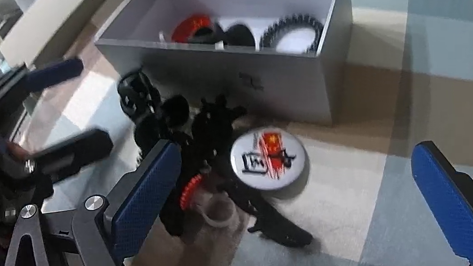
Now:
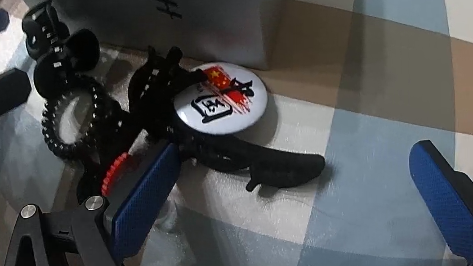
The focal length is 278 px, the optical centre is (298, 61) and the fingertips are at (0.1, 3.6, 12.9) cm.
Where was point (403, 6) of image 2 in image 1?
[445, 60]
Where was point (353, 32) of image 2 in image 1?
[402, 89]
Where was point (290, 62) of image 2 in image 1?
[351, 119]
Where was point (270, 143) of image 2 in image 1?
[335, 184]
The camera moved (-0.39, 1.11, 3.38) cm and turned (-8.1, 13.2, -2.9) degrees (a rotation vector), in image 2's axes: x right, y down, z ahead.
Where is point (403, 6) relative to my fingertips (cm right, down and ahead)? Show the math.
Same point in image 1: (445, 60)
Lens distortion: too large to triangulate
Depth by eye ≈ 16.6 cm
Right of the camera ≈ 6.7 cm
Down from the camera ≈ -3.5 cm
Offset = (right, down, depth) − fingertips = (6.7, -3.5, 16.6) − (0.1, 3.6, 12.9) = (6.6, -7.1, 3.7) cm
Is that point where the fingertips would close? no
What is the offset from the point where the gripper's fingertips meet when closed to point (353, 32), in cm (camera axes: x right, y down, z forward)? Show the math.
Same point in image 1: (402, 89)
Lens distortion: too large to triangulate
Depth by eye ≈ 15.3 cm
Right of the camera = (x − centre x) × depth ÷ focal length = (353 − 298) × 15.3 ÷ 278 = 3.0 cm
Down from the camera = (y − centre y) × depth ÷ focal length = (32 − 61) × 15.3 ÷ 278 = -1.6 cm
Offset = (right, down, depth) − fingertips = (3.0, -1.6, 15.3) − (0.1, 3.6, 12.9) = (2.9, -5.2, 2.4) cm
Is that point where the fingertips would close? no
